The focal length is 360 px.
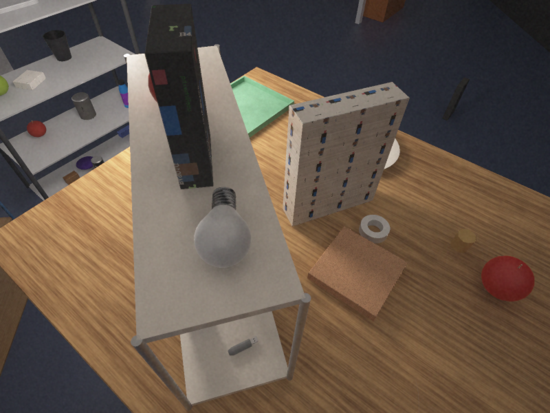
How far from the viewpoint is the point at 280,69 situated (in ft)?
8.465

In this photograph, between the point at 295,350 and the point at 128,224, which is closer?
the point at 295,350

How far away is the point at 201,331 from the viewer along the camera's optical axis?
0.600 m

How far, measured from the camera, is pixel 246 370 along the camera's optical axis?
0.563m

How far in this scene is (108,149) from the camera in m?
2.001

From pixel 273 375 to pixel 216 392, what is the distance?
8.9 cm

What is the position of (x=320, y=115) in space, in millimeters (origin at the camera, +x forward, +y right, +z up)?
(564, 71, 143)

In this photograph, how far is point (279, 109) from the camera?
3.226 ft

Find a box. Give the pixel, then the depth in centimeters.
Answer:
(180, 92), 33.2 centimeters

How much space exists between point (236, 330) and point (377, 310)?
0.799ft

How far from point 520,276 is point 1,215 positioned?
6.664 feet

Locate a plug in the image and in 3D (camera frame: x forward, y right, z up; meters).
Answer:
(242, 346), at (0.574, -0.052, -0.224)

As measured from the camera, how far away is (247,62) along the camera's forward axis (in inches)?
103.53

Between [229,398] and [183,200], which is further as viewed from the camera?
[229,398]

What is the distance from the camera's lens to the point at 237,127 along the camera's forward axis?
50.8cm

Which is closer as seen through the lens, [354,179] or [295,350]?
[295,350]

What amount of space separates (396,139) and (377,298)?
478 mm

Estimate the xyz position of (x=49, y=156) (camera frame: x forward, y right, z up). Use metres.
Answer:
(1.570, -0.983, 0.218)

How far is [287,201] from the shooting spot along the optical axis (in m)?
0.734

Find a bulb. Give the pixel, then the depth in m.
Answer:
(223, 232), 0.328 m
